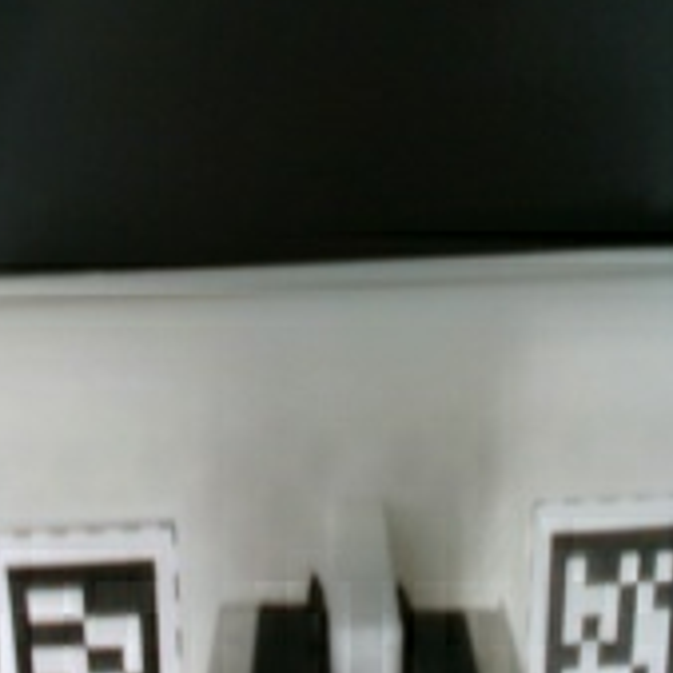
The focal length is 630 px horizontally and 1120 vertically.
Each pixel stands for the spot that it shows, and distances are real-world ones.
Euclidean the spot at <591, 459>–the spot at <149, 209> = 81 mm
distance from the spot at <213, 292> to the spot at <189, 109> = 18 mm
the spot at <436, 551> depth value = 116 mm
